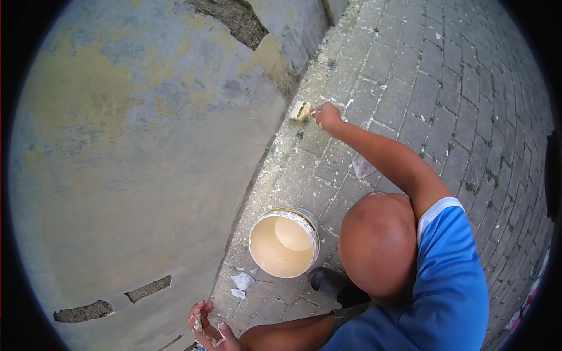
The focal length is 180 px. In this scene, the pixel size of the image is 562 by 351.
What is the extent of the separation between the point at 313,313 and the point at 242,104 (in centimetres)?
83.4

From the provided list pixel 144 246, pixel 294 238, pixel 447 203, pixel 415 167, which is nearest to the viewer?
pixel 447 203

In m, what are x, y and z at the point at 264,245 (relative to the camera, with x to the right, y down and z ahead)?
(-0.066, 0.235, 0.573)

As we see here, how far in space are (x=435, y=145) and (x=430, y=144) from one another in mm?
23

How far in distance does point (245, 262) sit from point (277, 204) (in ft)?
1.012

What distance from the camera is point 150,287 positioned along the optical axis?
1.131 feet

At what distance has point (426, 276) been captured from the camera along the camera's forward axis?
0.407 feet

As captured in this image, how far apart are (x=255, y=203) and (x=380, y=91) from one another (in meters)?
0.634

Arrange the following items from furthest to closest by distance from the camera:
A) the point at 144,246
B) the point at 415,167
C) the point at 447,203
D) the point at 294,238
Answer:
the point at 294,238 → the point at 144,246 → the point at 415,167 → the point at 447,203

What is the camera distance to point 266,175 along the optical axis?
67.5cm

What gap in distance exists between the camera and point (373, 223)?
18.2 centimetres

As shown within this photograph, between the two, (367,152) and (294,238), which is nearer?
(367,152)

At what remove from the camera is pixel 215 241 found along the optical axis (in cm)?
60.1

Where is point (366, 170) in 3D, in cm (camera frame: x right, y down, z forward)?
(27.2, -1.9, 55.2)

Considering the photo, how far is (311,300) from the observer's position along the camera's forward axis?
0.613m

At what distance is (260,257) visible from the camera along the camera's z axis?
52.0 centimetres

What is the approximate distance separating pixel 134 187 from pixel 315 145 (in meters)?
0.548

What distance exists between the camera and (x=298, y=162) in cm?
64.3

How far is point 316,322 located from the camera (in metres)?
0.333

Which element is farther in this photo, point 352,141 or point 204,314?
point 352,141

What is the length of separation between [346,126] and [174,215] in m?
0.459

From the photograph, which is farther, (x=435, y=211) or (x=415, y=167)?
(x=415, y=167)

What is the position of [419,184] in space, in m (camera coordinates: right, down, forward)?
(0.202, 0.012, 0.215)
